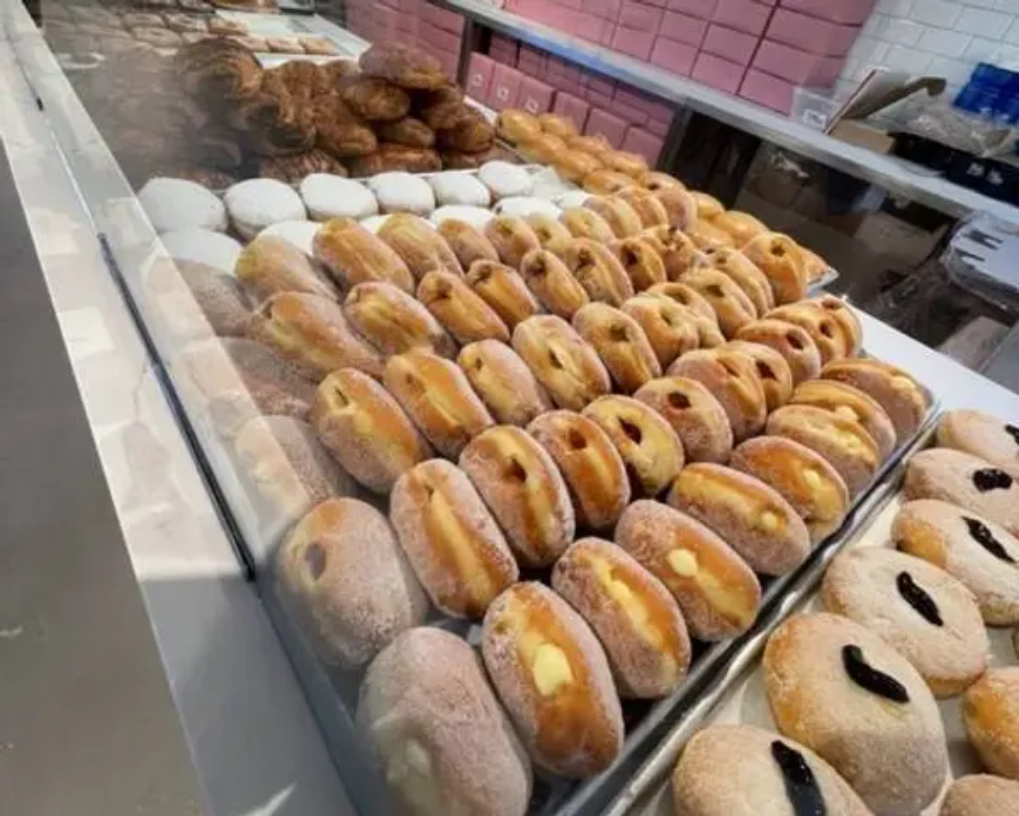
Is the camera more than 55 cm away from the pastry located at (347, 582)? Nope.
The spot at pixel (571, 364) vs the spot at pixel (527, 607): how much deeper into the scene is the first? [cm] 13.4
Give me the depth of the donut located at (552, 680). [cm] 34.0
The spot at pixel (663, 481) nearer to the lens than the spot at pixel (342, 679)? Nope.
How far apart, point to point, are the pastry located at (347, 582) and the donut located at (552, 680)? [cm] 10.5
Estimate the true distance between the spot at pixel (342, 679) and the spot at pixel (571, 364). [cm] 24.3
